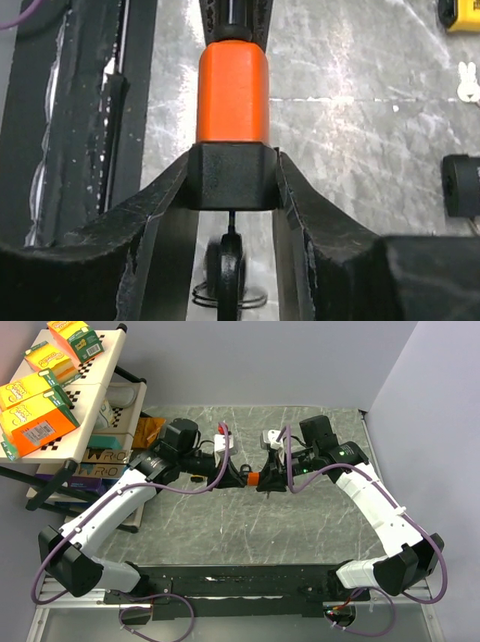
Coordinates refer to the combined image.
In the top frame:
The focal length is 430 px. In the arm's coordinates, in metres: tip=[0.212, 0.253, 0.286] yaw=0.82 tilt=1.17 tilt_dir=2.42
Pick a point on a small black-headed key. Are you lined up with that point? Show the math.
Small black-headed key: pixel (226, 270)
Where the gripper would land if lowered vertically: (234, 162)
Error right in the picture: about 0.003 m
Error up in the picture: about -0.033 m
Picture right, in the arm's axes = (cos(yaw), sin(yaw)) = (cos(0.82), sin(0.82)) = (0.682, 0.731)
Picture up, in the arm's axes = (-sin(yaw), cos(yaw)) = (-0.731, 0.682)
Move = error right * picture right + error up * picture up = 0.003 * (0.682, 0.731) + (-0.033) * (-0.731, 0.682) = (0.026, -0.020) m
Target = tip + move = (0.212, 0.253) + (0.026, -0.020) = (0.238, 0.233) m
Length of the move = sqrt(0.026^2 + (-0.020)^2) = 0.033 m
Lined up (within 0.02 m)? 0.033 >= 0.02, so no
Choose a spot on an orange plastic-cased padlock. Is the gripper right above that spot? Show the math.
Orange plastic-cased padlock: pixel (234, 96)
Where the gripper would land if lowered vertically: (234, 162)
Error right in the picture: about 0.005 m
Error up in the picture: about 0.008 m
Picture right, in the arm's axes = (cos(yaw), sin(yaw)) = (cos(0.82), sin(0.82)) = (0.682, 0.731)
Picture up, in the arm's axes = (-sin(yaw), cos(yaw)) = (-0.731, 0.682)
Move = error right * picture right + error up * picture up = 0.005 * (0.682, 0.731) + 0.008 * (-0.731, 0.682) = (-0.002, 0.009) m
Target = tip + move = (0.212, 0.253) + (-0.002, 0.009) = (0.210, 0.262) m
Length of the move = sqrt((-0.002)^2 + 0.009^2) = 0.009 m
Lined up (within 0.02 m)? 0.009 < 0.02, so yes
